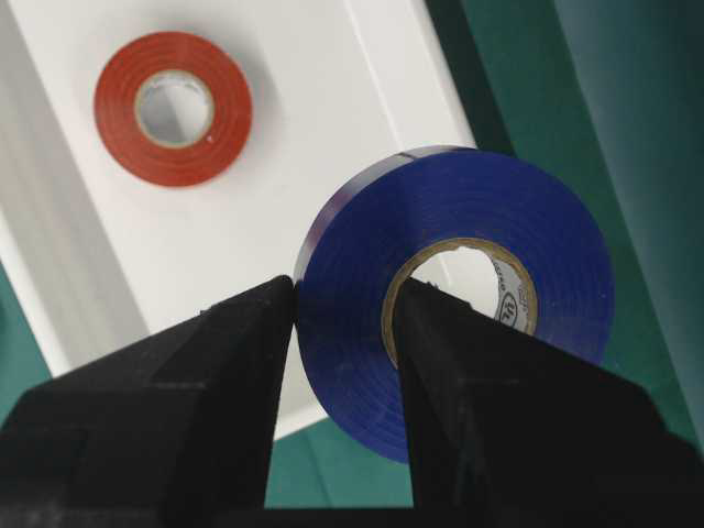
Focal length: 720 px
Measured from the camera, the point at (479, 353) is 0.102m away.
The estimated depth of the point at (565, 451) from the camera is 0.078m.
Looking through the camera, the point at (23, 53) is about 0.338m away.
Along the camera's viewing axis, the point at (21, 73) is 0.338m out.
The point at (446, 230) is at a depth of 0.149m.
Relative to the camera, the point at (138, 215) sits at a depth of 0.353m.
Looking through the camera, the point at (289, 316) is about 0.156m away.
The distance separating the point at (23, 53) and the point at (479, 353) is roughly 0.314m.
